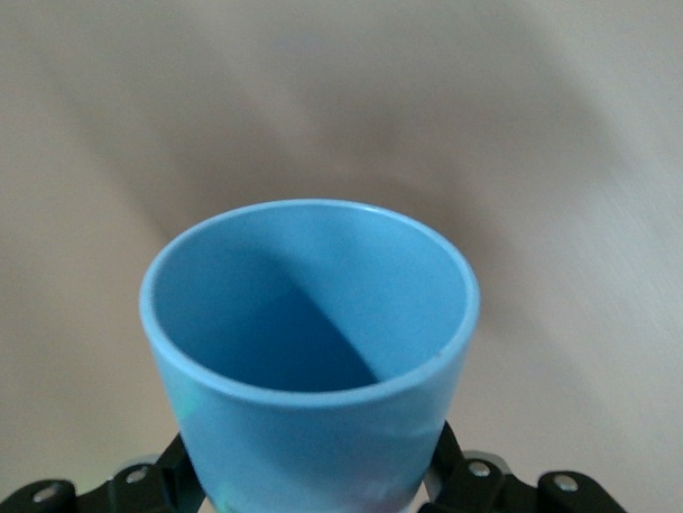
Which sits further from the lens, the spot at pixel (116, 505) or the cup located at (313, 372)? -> cup located at (313, 372)
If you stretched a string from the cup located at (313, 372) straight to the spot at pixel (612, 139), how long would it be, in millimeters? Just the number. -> 149
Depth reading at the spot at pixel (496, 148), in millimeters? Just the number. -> 188
